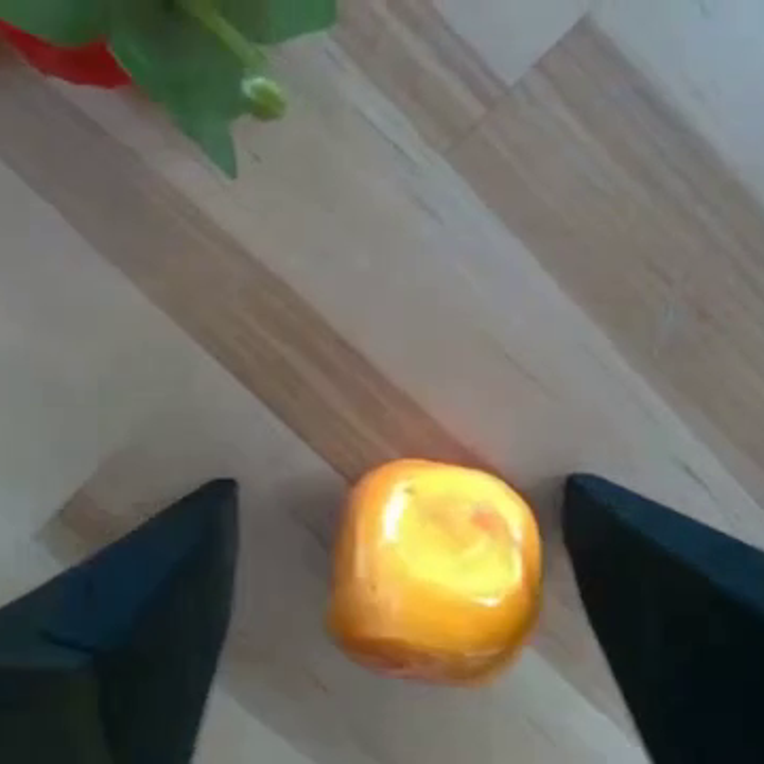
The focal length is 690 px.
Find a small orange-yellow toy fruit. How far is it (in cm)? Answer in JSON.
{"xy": [436, 584], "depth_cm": 8.6}
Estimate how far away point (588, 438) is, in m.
0.106
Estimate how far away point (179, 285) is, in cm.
9.9
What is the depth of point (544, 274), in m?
0.099
